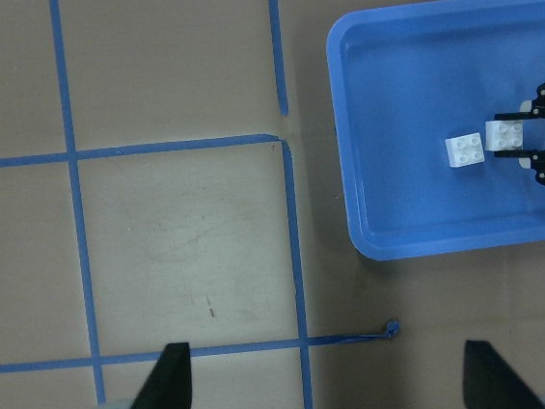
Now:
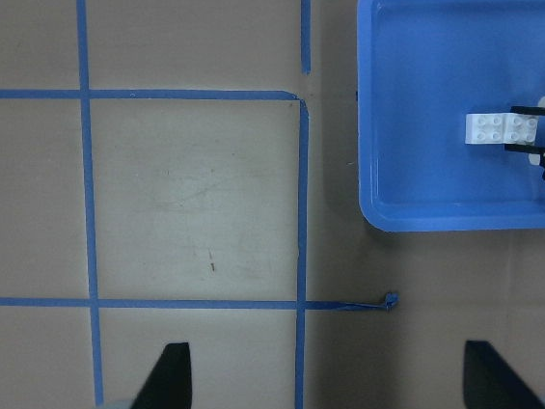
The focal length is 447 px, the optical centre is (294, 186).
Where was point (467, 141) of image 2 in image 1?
[451, 164]
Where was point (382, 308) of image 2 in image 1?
[384, 337]
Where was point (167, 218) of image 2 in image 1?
[162, 269]
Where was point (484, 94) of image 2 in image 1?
[460, 116]
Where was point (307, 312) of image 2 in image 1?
[310, 348]
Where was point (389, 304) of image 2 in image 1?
[391, 332]
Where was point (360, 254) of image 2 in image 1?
[356, 285]
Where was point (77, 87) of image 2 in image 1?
[64, 150]
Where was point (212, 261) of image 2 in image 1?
[211, 307]
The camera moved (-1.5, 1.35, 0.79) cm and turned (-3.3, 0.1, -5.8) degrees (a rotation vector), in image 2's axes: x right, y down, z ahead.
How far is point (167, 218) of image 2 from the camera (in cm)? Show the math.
In image 1: (162, 269)
Lens distortion: small
Corrected for the turn = (162, 269) rotated by (3.3, -0.1, 5.8) degrees = (156, 229)
Parallax in x = 156 - 167 = -11 px
Pixels from centre = 156 - 294 = -138 px
Depth = (focal length × move right - pixels from centre × move ahead) / parallax = (447 × (-1.5) - (-138) × 0.79) / (-11) = (-670.5 - (-109.02)) / (-11) = -561.48 / (-11) = 51.0 cm
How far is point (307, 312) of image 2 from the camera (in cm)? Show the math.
In image 1: (310, 348)
Lens distortion: small
Corrected for the turn = (310, 348) rotated by (3.3, -0.1, 5.8) degrees = (294, 320)
Parallax in x = 294 - 307 = -13 px
Pixels from centre = 294 - 294 = 0 px
Depth = (focal length × move right - pixels from centre × move ahead) / parallax = (447 × (-1.5) - 0 × 0.79) / (-13) = (-670.5 - 0) / (-13) = -670.5 / (-13) = 51.6 cm
